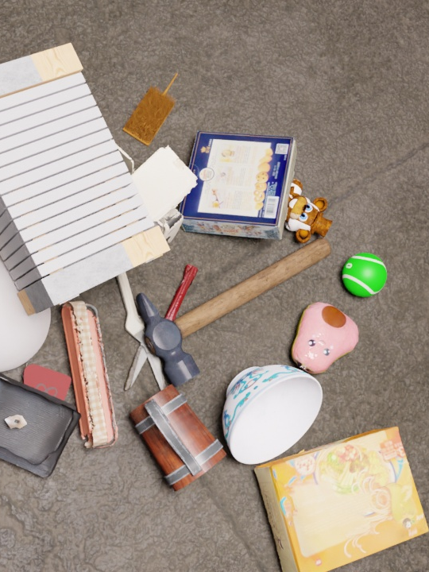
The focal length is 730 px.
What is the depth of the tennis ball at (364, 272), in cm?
107.9
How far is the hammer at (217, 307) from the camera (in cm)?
101.6
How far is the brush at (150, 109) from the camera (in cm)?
106.0
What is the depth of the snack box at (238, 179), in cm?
102.3
